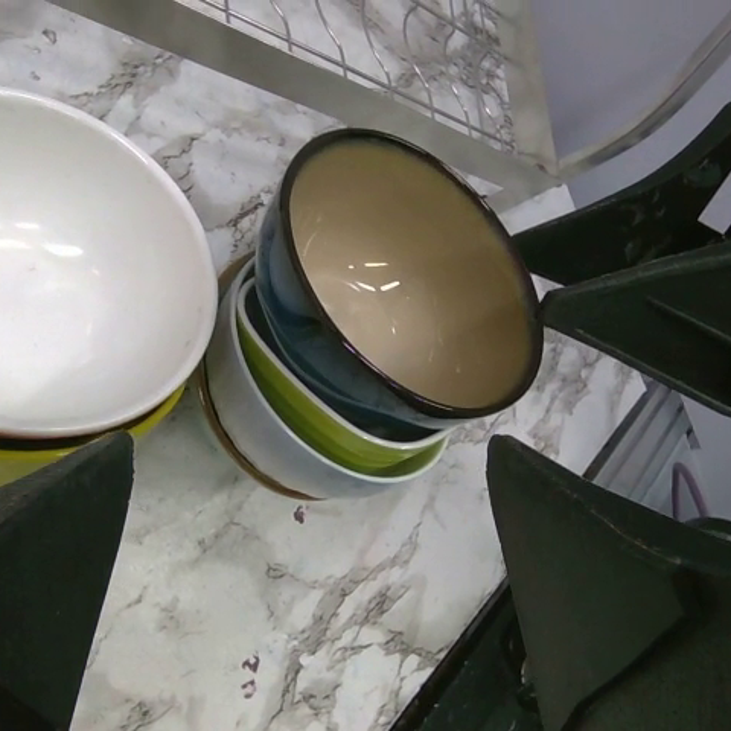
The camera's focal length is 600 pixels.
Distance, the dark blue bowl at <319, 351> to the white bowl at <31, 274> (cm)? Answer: 11.4 cm.
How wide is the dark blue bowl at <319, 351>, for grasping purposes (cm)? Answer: 11.3 cm.
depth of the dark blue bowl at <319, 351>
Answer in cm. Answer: 19.3 cm.
